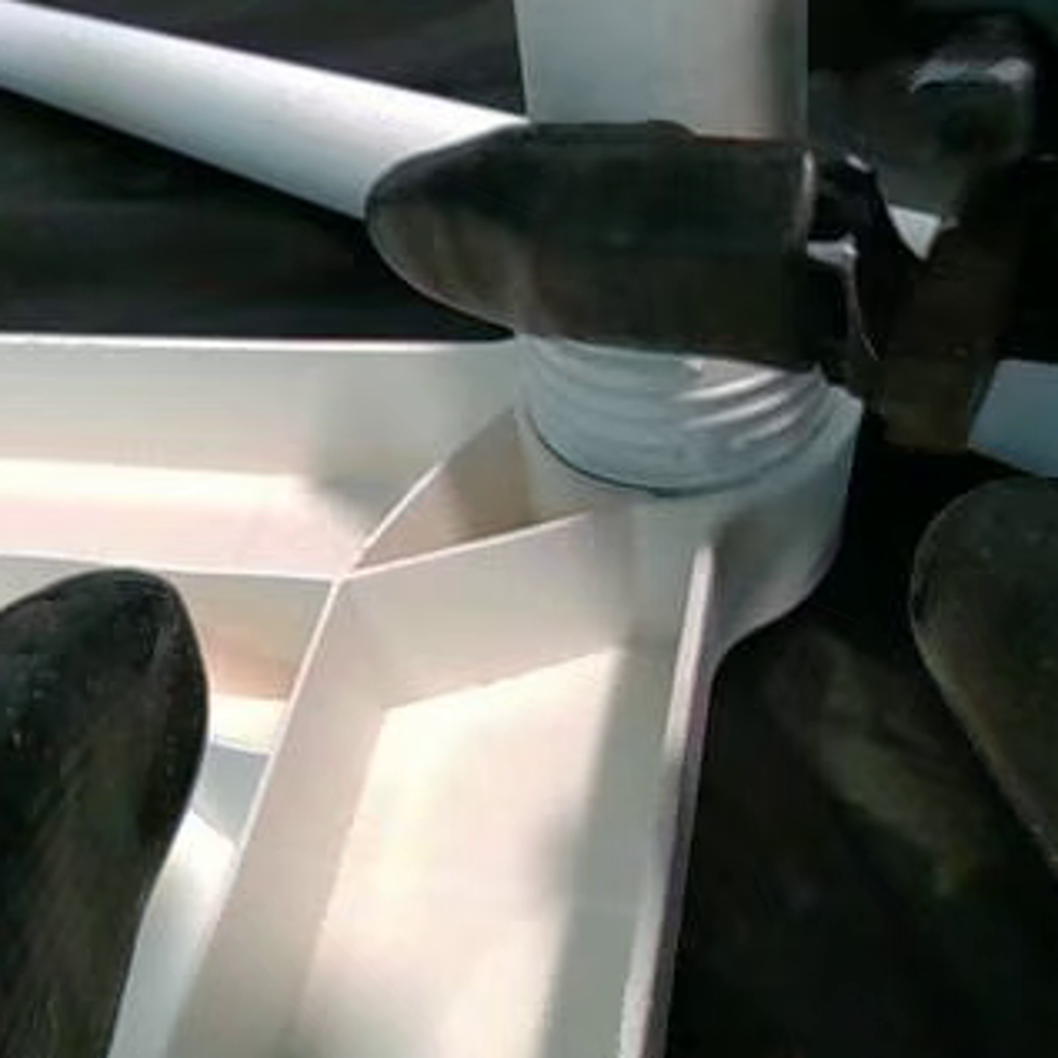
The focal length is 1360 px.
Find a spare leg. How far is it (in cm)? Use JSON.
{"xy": [205, 108], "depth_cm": 31.6}
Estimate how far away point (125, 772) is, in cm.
8.4
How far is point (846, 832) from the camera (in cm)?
18.9
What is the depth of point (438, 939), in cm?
17.2
